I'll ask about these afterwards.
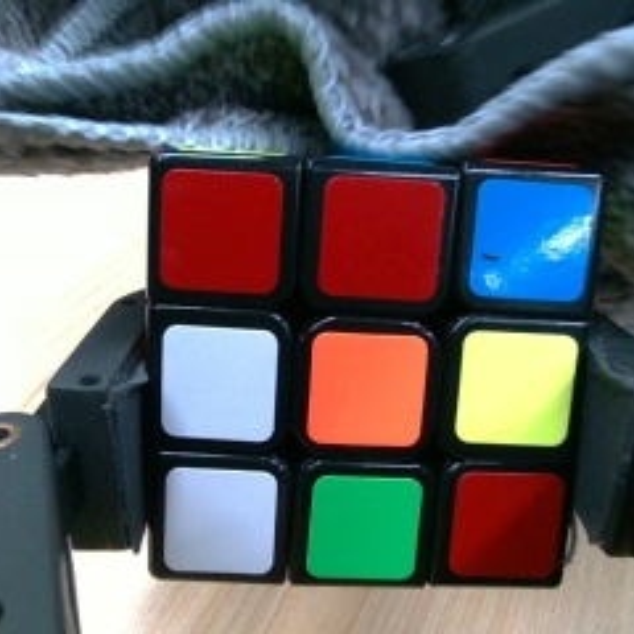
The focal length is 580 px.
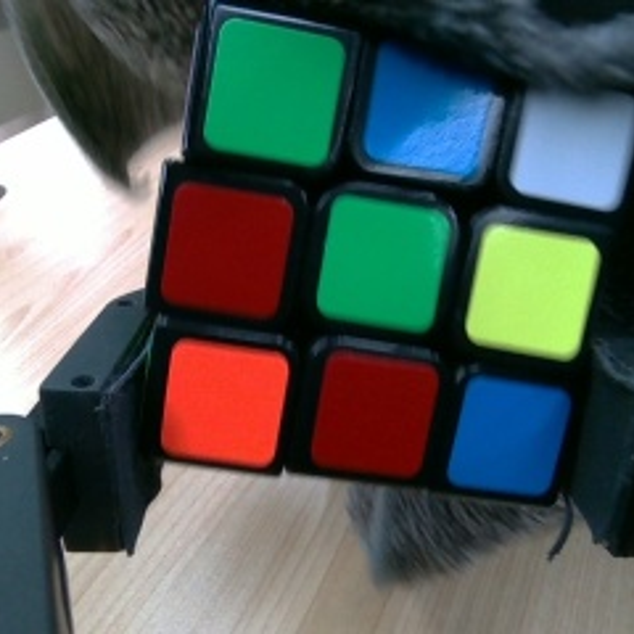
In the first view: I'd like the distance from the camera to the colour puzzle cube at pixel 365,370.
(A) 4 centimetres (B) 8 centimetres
B
